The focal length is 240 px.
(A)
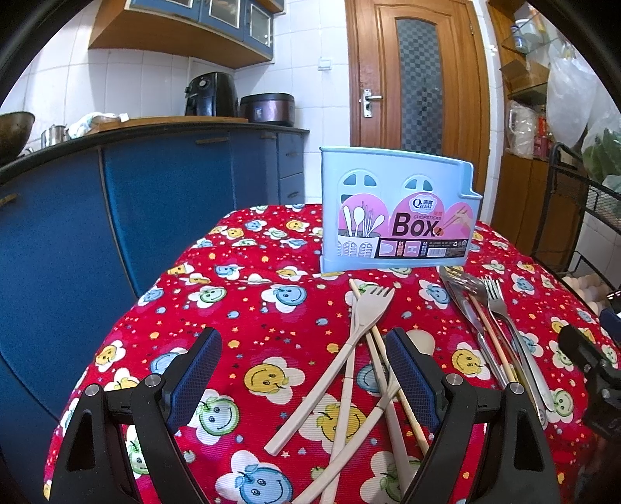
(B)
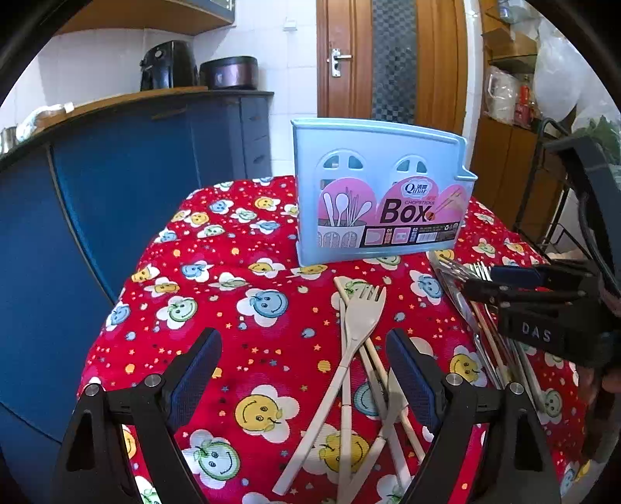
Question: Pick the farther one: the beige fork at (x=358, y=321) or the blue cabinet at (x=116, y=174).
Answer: Out of the beige fork at (x=358, y=321) and the blue cabinet at (x=116, y=174), the one further from the camera is the blue cabinet.

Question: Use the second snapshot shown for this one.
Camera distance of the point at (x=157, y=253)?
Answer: From where the picture was taken, the point at (x=157, y=253) is about 27 centimetres away.

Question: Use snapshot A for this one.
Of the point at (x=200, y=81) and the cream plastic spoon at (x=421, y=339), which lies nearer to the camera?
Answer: Checking the point at (x=200, y=81) against the cream plastic spoon at (x=421, y=339), the one with less depth is the cream plastic spoon at (x=421, y=339).

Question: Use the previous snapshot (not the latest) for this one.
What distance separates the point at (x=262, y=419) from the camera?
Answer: Along the camera's viewing axis, the point at (x=262, y=419) is 12 centimetres out.

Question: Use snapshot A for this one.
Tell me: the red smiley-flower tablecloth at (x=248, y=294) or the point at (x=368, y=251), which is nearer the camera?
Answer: Of the red smiley-flower tablecloth at (x=248, y=294) and the point at (x=368, y=251), the camera is closer to the red smiley-flower tablecloth at (x=248, y=294).

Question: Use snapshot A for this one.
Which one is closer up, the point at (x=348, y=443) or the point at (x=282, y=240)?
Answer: Weighing the point at (x=348, y=443) against the point at (x=282, y=240) for camera distance, the nearer is the point at (x=348, y=443).

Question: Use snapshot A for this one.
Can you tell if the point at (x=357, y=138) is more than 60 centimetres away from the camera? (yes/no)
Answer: Yes

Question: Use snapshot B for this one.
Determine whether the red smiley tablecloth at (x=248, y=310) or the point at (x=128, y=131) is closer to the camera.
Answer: The red smiley tablecloth at (x=248, y=310) and the point at (x=128, y=131) differ in depth, and the closer of them is the red smiley tablecloth at (x=248, y=310).

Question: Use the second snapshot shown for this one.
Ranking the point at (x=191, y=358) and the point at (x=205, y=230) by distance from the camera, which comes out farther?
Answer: Between the point at (x=191, y=358) and the point at (x=205, y=230), the more distant from the lens is the point at (x=205, y=230).

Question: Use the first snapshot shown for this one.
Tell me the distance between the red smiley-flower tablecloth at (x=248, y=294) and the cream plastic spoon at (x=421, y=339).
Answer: The distance of the red smiley-flower tablecloth at (x=248, y=294) from the cream plastic spoon at (x=421, y=339) is about 15 centimetres.

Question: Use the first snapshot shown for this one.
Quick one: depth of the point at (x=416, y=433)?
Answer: The photo places the point at (x=416, y=433) at a depth of 10 centimetres.

